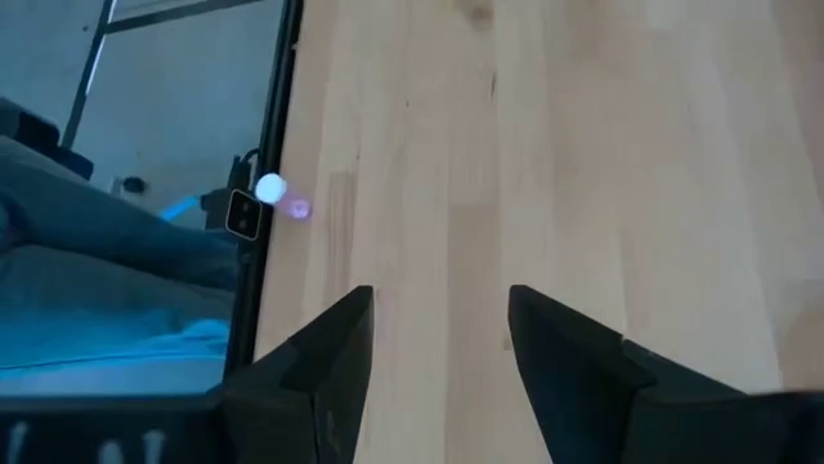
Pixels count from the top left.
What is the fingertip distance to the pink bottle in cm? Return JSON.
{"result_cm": 30.6}
